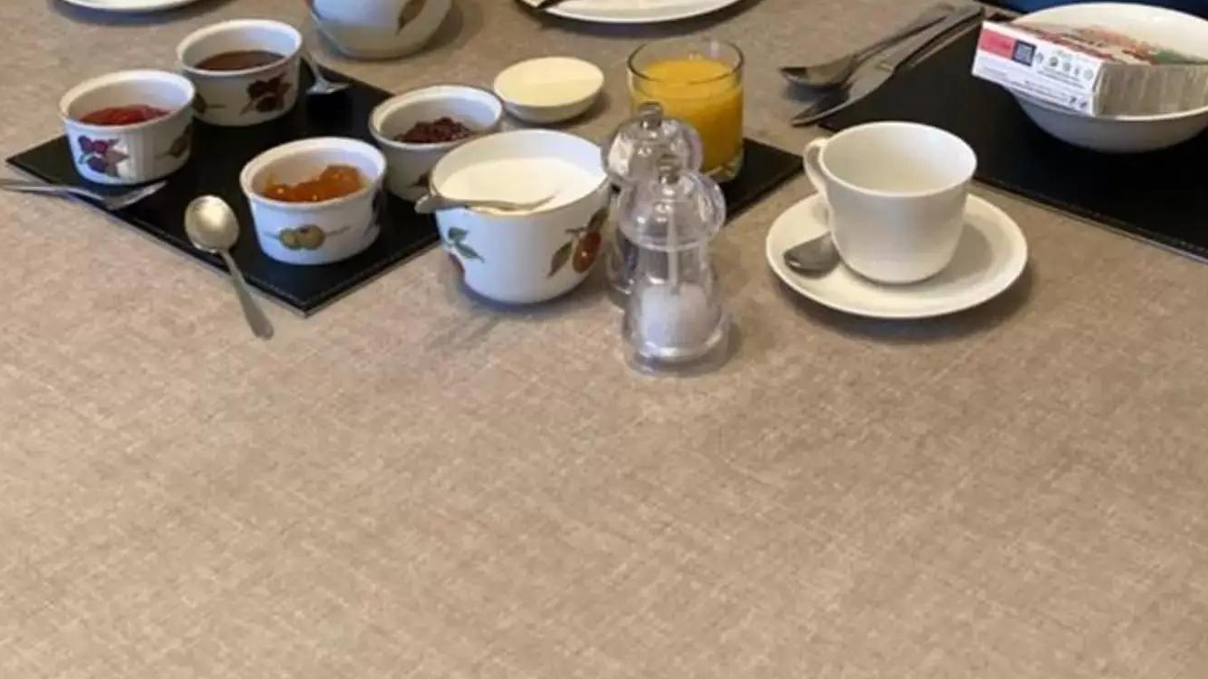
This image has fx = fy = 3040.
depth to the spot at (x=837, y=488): 5 feet
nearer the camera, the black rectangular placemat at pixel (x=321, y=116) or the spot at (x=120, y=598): the spot at (x=120, y=598)
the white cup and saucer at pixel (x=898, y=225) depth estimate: 6 feet
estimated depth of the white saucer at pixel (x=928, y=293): 6 feet
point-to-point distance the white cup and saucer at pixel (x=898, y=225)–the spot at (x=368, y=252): 1 foot
